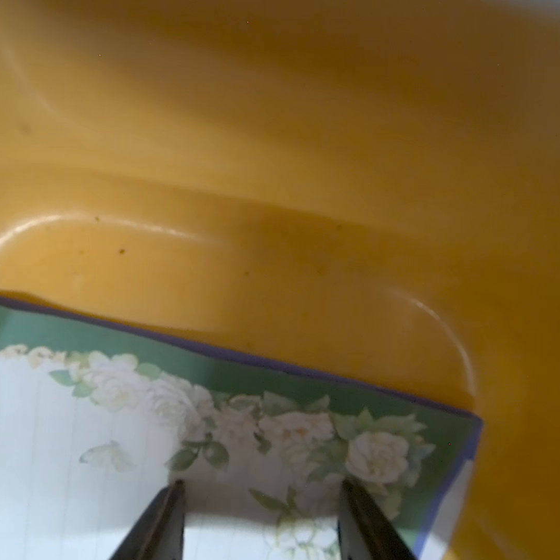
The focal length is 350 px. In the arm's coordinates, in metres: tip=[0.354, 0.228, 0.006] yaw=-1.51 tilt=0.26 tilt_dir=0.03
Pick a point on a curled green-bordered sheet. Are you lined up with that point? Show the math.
Curled green-bordered sheet: pixel (99, 410)
Going straight down, the gripper lands at: (269, 506)
Gap right in the image ~ -0.041 m
Gap up in the image ~ 0.029 m
Image right, in the arm's axes = (cos(yaw), sin(yaw)) = (cos(-1.51), sin(-1.51)) = (0.061, -0.998)
Image up, in the arm's axes = (-sin(yaw), cos(yaw)) = (0.998, 0.061)
Move = gap right * image right + gap up * image up = -0.041 * (0.061, -0.998) + 0.029 * (0.998, 0.061) = (0.026, 0.043) m
New position = tip + move = (0.354, 0.228) + (0.026, 0.043) = (0.380, 0.271) m
Distance to move = sqrt(0.026**2 + 0.043**2) = 0.050 m
Lined up (within 0.02 m)? 0.050 >= 0.02, so no
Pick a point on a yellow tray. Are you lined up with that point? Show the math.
Yellow tray: pixel (386, 254)
Going straight down, the gripper lands at: (269, 506)
Gap right in the image ~ 0.026 m
Gap up in the image ~ 0.064 m
Image right, in the arm's axes = (cos(yaw), sin(yaw)) = (cos(-1.51), sin(-1.51)) = (0.061, -0.998)
Image up, in the arm's axes = (-sin(yaw), cos(yaw)) = (0.998, 0.061)
Move = gap right * image right + gap up * image up = 0.026 * (0.061, -0.998) + 0.064 * (0.998, 0.061) = (0.065, -0.022) m
New position = tip + move = (0.354, 0.228) + (0.065, -0.022) = (0.419, 0.206) m
Distance to move = sqrt(0.065**2 + (-0.022)**2) = 0.069 m
Lined up (within 0.02 m)? 0.069 >= 0.02, so no
